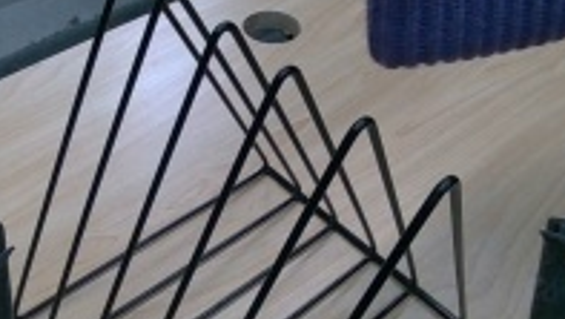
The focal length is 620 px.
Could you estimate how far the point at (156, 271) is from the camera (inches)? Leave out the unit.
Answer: 14
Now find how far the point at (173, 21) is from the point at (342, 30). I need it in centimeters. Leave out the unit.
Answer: 29
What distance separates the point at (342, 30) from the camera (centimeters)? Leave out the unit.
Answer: 55
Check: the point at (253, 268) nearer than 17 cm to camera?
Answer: No
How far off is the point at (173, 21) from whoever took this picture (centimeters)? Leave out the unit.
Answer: 28
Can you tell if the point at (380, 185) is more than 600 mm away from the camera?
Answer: No
